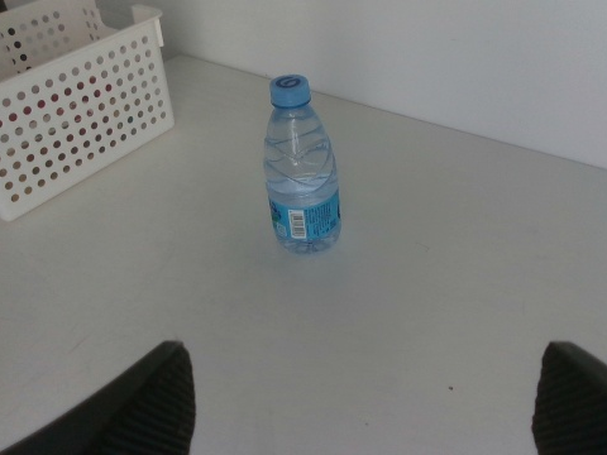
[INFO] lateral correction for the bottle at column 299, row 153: Left.
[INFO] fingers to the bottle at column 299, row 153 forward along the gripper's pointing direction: 0.367 metres.
